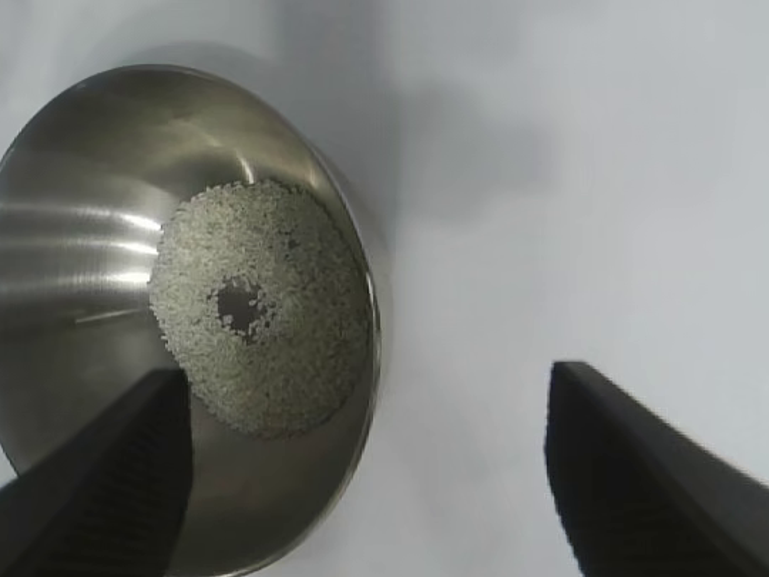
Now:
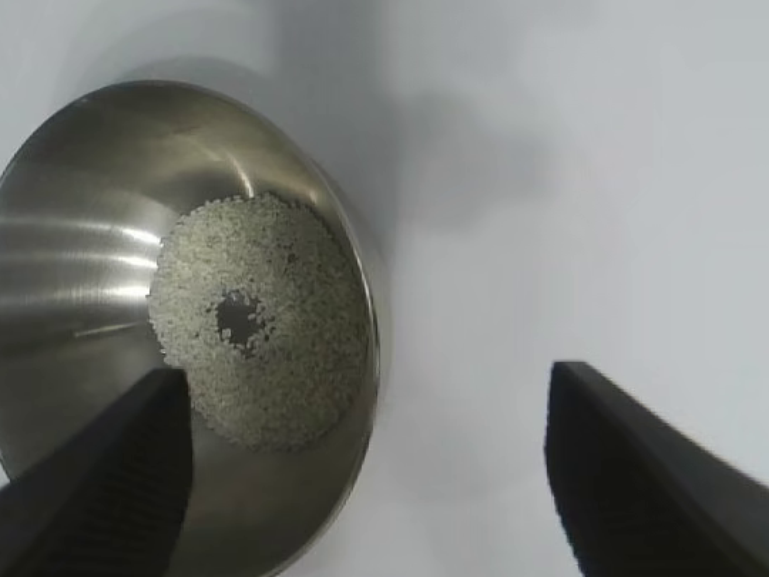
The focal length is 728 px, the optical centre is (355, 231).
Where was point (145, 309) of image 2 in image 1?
[147, 296]
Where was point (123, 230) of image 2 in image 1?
[123, 216]
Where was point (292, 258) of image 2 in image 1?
[293, 244]
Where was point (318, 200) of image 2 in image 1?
[318, 185]
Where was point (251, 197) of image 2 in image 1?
[251, 183]
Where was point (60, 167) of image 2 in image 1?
[59, 153]
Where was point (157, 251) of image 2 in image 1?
[157, 237]
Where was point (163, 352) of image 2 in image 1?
[164, 339]
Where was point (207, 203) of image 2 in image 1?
[207, 189]
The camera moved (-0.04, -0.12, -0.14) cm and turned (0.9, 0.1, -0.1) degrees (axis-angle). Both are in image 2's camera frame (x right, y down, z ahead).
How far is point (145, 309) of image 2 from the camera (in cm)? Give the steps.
In image 1: (147, 296)
Lens distortion: small
Corrected for the turn = (147, 296) rotated by (-0.9, -0.1, 0.1) degrees = (145, 307)
Parallax in y = 307 - 309 = -2 px, too small to triangulate
Depth by eye ≈ 38.0 cm
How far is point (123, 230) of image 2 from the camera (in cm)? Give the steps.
In image 1: (123, 216)
Lens distortion: small
Corrected for the turn = (123, 216) rotated by (-0.9, -0.1, 0.1) degrees = (122, 227)
Parallax in y = 227 - 230 = -3 px, too small to triangulate
Depth by eye ≈ 36.5 cm
